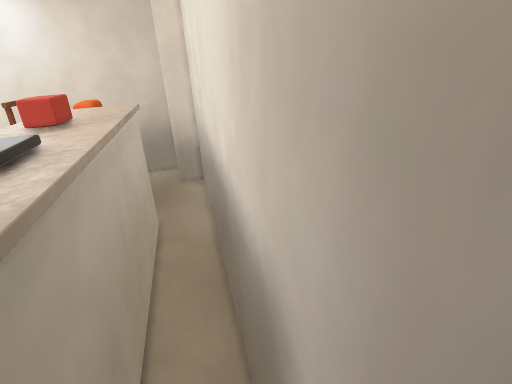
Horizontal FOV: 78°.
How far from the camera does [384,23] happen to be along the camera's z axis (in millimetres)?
161

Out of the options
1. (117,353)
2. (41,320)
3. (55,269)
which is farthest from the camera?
(117,353)

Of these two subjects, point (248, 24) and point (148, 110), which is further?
point (148, 110)

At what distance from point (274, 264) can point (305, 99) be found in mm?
305

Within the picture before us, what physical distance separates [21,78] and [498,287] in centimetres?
409.4

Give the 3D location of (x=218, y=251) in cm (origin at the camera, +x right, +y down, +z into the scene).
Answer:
(-24.9, 39.6, 210.2)

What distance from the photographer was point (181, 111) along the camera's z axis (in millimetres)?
3144

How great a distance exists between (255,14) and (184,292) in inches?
63.05

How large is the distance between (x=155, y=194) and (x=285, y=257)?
2.89 m

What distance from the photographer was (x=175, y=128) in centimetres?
319.0

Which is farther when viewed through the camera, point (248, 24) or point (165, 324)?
point (165, 324)

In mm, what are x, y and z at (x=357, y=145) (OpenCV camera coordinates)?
(66, -30, 205)

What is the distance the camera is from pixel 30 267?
23.45 inches

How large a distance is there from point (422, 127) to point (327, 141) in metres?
0.10

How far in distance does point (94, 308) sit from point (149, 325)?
2.392 ft

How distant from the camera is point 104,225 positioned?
1.09 meters

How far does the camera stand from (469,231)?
0.423ft

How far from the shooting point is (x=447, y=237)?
0.14 meters

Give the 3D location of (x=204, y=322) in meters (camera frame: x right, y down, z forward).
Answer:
(-0.249, 0.632, 1.530)

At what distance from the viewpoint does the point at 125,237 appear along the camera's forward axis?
4.468ft

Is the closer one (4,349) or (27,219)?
(4,349)

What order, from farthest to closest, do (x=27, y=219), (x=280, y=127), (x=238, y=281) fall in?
(x=238, y=281)
(x=27, y=219)
(x=280, y=127)

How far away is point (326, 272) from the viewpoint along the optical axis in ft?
0.96
